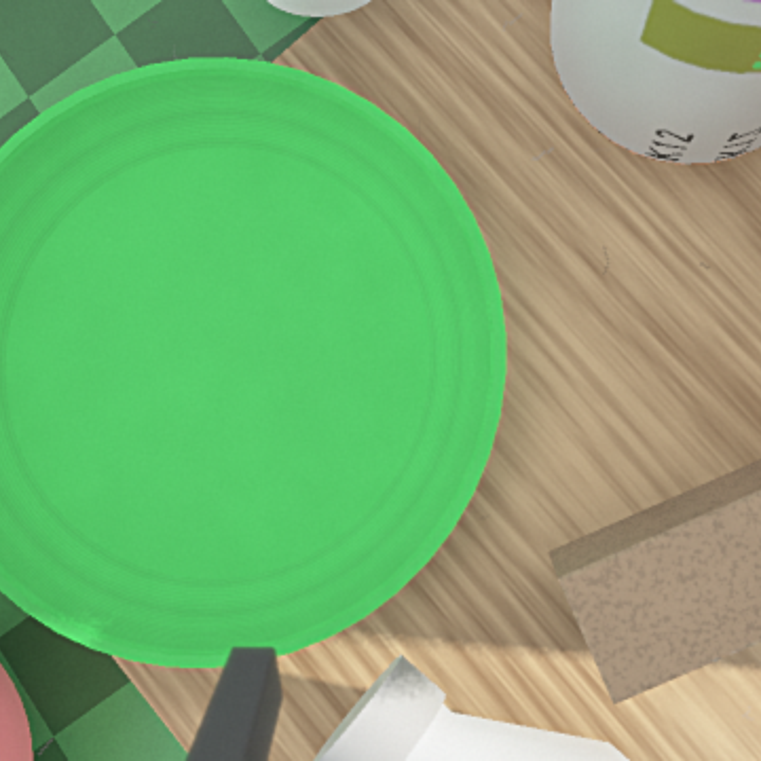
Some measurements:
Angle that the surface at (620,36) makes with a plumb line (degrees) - 0°
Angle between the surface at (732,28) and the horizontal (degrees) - 90°
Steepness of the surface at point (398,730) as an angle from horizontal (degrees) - 29°
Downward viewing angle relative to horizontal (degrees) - 80°
